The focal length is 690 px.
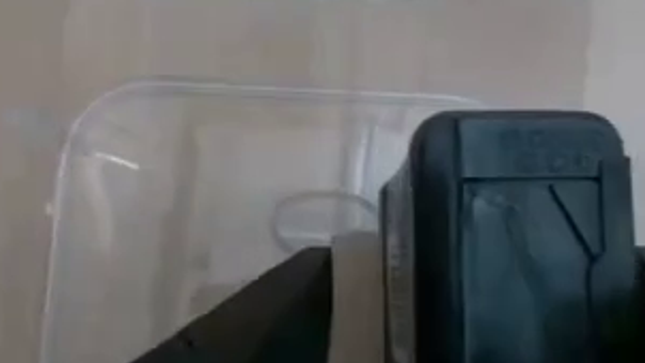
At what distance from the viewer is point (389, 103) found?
182 mm

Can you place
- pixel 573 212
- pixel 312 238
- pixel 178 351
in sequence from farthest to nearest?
pixel 312 238 > pixel 573 212 > pixel 178 351

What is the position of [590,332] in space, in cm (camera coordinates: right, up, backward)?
(3.6, -2.1, -9.1)

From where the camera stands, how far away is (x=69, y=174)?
18.6 cm

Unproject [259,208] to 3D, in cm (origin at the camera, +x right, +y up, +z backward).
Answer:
(-1.5, -0.7, -18.2)

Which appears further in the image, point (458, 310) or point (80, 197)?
point (80, 197)

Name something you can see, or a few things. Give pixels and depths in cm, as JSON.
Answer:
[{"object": "dark box", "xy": [517, 325], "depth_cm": 9.1}]

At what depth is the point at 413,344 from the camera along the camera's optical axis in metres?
0.100

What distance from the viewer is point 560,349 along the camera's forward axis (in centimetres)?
9.1

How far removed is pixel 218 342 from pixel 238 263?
4.19 inches

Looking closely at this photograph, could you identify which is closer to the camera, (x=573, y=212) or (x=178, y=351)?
(x=178, y=351)

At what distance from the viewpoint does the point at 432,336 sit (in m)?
0.095

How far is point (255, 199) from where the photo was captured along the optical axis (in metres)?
0.182

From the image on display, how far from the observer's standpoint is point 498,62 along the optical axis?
7.13 inches

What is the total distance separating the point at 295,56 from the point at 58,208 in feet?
0.234

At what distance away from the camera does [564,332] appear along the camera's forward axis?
0.298ft

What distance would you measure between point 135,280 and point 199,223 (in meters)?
0.021

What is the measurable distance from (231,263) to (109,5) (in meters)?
0.076
